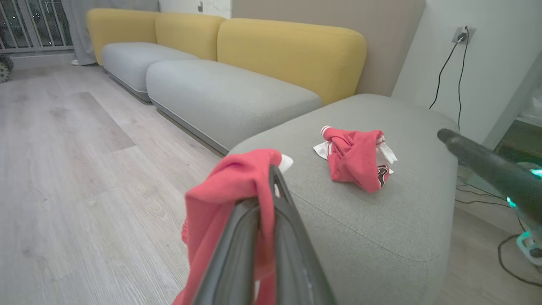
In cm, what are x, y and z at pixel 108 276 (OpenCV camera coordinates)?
(-46.1, 37.6, 56.5)

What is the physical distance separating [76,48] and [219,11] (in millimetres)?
1948

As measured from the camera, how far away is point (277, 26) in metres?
1.339

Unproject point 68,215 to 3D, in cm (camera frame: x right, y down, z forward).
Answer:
(-72.7, 25.7, 71.6)

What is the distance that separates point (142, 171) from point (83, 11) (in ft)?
8.842

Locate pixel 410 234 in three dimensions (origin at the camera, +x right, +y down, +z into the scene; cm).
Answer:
(26.4, 16.6, 37.7)

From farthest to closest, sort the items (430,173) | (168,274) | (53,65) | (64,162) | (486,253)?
(53,65) → (64,162) → (486,253) → (168,274) → (430,173)

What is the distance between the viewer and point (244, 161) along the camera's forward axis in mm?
95

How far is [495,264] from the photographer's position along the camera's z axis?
2.328ft

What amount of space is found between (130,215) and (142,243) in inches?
5.79

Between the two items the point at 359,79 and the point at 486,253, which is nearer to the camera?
the point at 486,253

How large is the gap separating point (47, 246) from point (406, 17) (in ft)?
5.866

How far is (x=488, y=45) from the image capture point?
3.385 ft

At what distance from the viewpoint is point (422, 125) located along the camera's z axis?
2.748 ft

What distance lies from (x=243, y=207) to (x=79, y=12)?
3518 millimetres

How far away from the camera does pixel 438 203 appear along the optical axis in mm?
446

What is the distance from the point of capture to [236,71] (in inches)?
51.64

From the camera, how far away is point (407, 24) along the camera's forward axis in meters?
1.059

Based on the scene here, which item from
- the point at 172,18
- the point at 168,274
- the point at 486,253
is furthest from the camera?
the point at 172,18

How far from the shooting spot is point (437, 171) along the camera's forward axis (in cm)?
54.7

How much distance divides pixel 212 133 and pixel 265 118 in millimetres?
341

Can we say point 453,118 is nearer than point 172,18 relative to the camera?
Yes

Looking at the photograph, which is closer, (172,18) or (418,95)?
(418,95)
